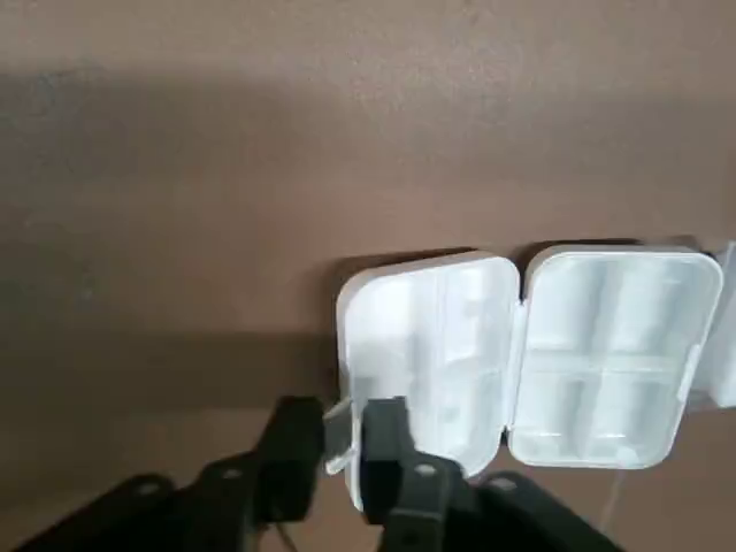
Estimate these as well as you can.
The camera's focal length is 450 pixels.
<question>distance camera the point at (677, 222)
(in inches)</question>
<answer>7.7 inches.</answer>
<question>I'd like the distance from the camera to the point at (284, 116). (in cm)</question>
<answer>15.1 centimeters.</answer>
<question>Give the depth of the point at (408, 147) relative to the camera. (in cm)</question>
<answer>16.2 centimeters.</answer>
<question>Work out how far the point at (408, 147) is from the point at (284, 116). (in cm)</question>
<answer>4.5 centimeters.</answer>
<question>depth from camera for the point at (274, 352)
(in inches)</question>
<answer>7.2 inches.</answer>
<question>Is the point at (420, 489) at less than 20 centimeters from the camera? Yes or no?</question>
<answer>Yes.</answer>
